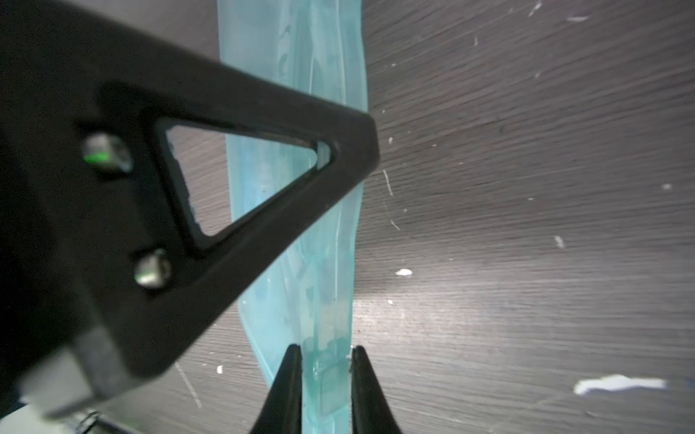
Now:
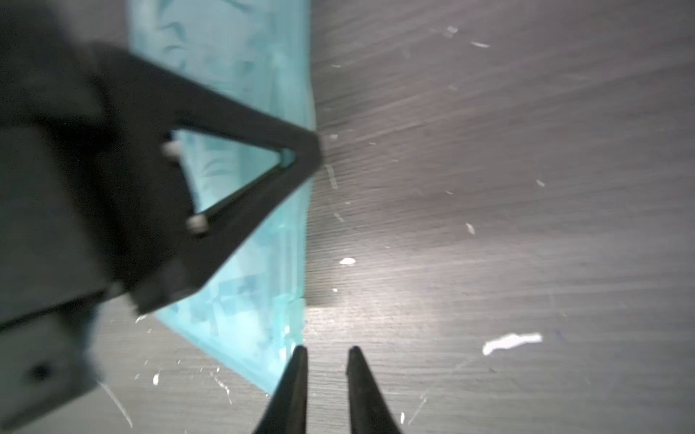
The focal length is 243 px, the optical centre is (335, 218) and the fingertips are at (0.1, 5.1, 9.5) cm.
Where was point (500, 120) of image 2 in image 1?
[603, 109]
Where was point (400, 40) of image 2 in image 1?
[467, 27]
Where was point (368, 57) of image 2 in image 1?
[430, 50]
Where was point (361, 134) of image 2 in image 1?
[421, 136]
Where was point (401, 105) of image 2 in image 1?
[469, 100]
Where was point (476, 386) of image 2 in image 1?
[564, 429]
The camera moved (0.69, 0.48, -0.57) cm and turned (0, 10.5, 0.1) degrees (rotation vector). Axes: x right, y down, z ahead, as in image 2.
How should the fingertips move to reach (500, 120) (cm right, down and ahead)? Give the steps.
In image 1: (603, 109)
Lens distortion: small
With the camera's turn undone = (603, 109) rotated by (0, -10.5, -0.1) degrees = (520, 126)
Shift in x = 520 - 500 = 20 px
Pixels from centre = 520 - 335 = 185 px
Depth = (focal length × move right - pixels from centre × move ahead) / shift = (243 × 0.69 - 185 × (-0.57)) / 20 = (167.67 - (-105.45)) / 20 = 273.12 / 20 = 13.7 cm
Right of the camera ≈ 9.3 cm
Down from the camera ≈ -5.2 cm
From the fingertips = (right, down, depth) - fingertips = (9.3, -5.2, 13.7) - (0.1, 5.1, 9.5) = (9.2, -10.3, 4.2) cm
Would the fingertips close on that exact spot? no
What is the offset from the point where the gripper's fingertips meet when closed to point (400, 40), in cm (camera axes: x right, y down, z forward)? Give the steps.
In image 1: (467, 27)
Lens distortion: small
With the camera's turn undone = (467, 27) rotated by (0, -10.5, -0.1) degrees = (414, 41)
Shift in x = 414 - 400 = 14 px
Pixels from centre = 414 - 335 = 79 px
Depth = (focal length × move right - pixels from centre × move ahead) / shift = (243 × 0.69 - 79 × (-0.57)) / 14 = (167.67 - (-45.03)) / 14 = 212.7 / 14 = 15.2 cm
Right of the camera ≈ 4.1 cm
Down from the camera ≈ -10.4 cm
From the fingertips = (right, down, depth) - fingertips = (4.1, -10.4, 15.2) - (0.1, 5.1, 9.5) = (4.0, -15.5, 5.7) cm
Would the fingertips close on that exact spot? no
